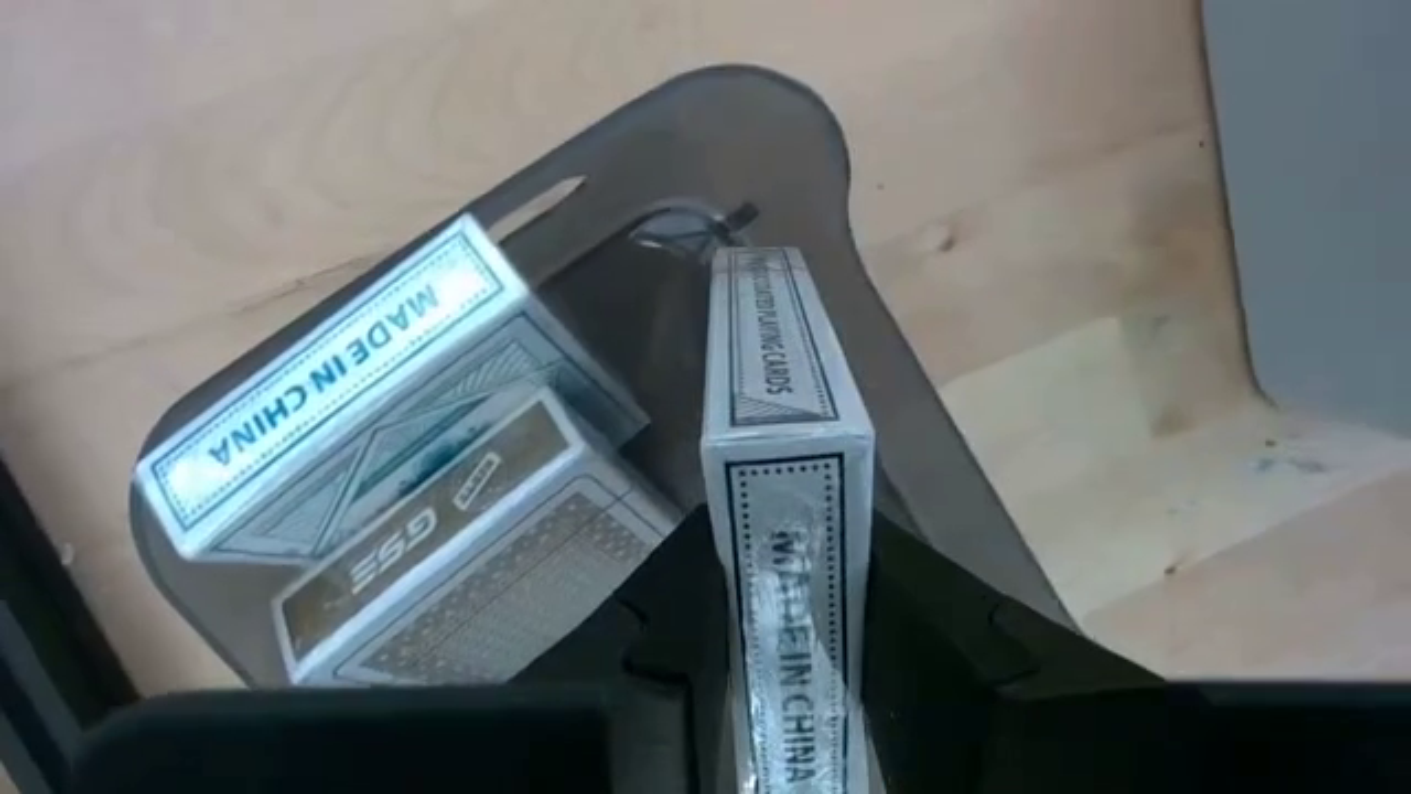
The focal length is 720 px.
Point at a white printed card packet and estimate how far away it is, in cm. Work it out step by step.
Pixel: (292, 459)
Edge pixels: (235, 561), (555, 318)
Size in pixels = sqrt((555 - 235)**2 + (561 - 318)**2) = 402 px
Physical size ~ 6.3 cm
Distance = focal length * physical size / size in pixels = 720 * 6.3 / 402 = 11.3 cm
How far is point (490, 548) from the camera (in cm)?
12.2
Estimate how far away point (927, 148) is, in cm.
20.6
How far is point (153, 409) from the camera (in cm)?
18.3
